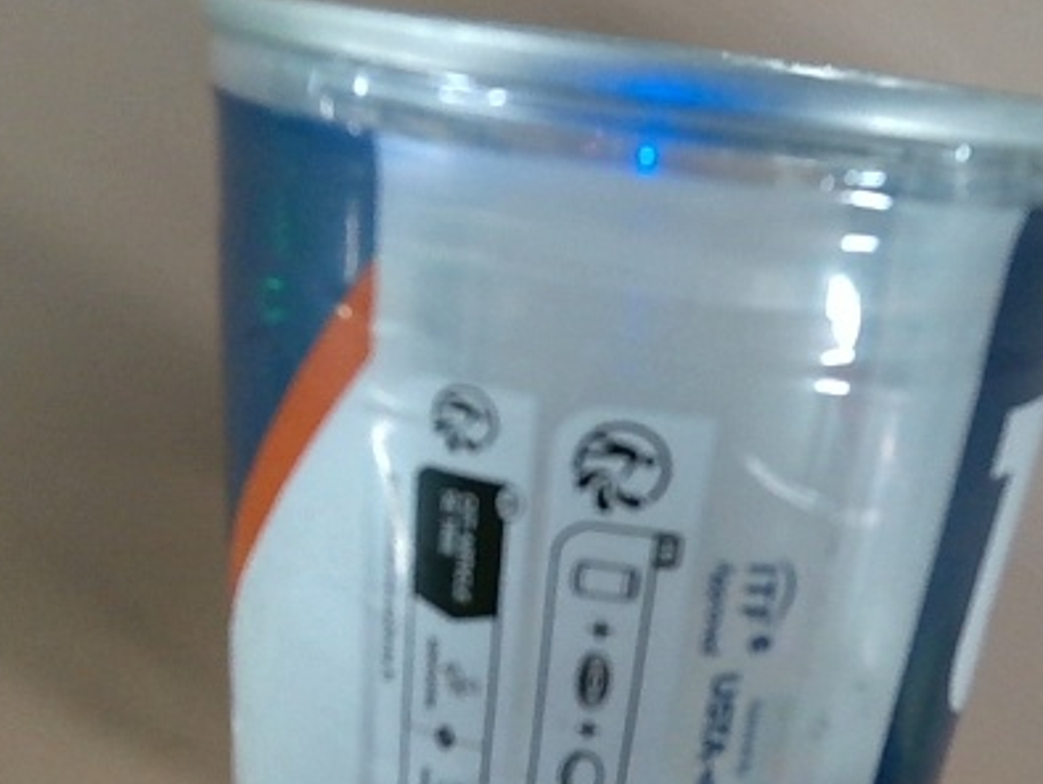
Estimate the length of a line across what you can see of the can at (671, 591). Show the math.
Actual size ≈ 7.4 cm
Edges: (232, 536), (980, 631)
Apparent size = sqrt((980 - 232)^2 + (631 - 536)^2) = 754 px
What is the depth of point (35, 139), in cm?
24.7
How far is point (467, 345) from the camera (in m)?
0.08
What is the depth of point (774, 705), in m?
0.09
